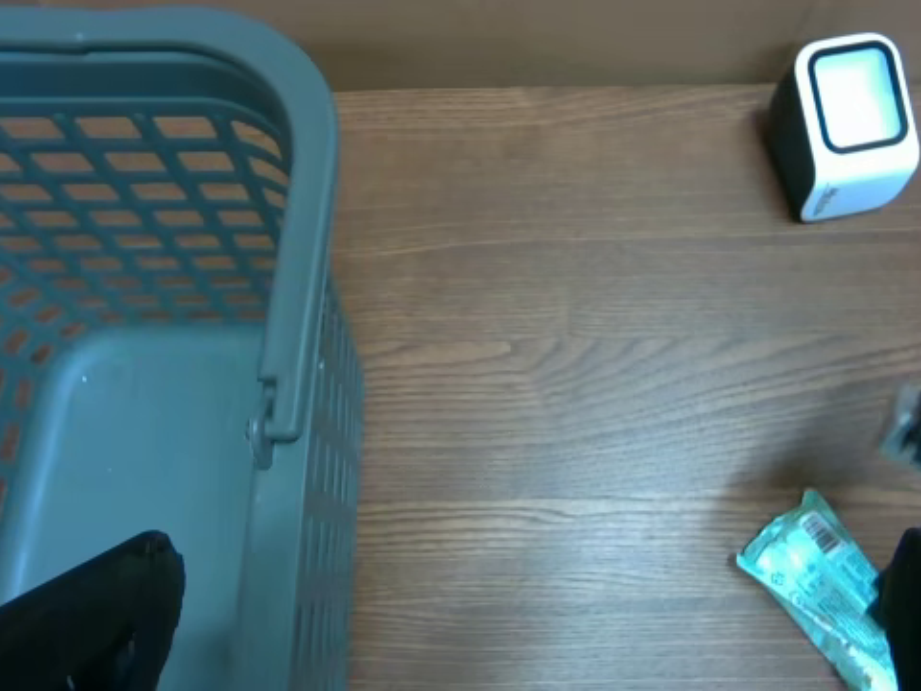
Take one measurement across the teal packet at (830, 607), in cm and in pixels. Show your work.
Real span: about 6.3 cm
Opposite edges: (804, 632), (873, 568)
Span in pixels = sqrt((873 - 804)^2 + (632 - 568)^2) = 94 px
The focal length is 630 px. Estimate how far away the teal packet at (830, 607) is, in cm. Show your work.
Depth = focal length * real span / span in pixels = 630 * 6.3 / 94 = 42.2 cm
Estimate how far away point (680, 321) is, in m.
0.502
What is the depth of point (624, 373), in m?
0.488
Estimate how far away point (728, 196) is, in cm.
54.2
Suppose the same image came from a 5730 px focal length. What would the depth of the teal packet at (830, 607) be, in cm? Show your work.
Depth = focal length * real span / span in pixels = 5730 * 6.3 / 94 = 384.0 cm
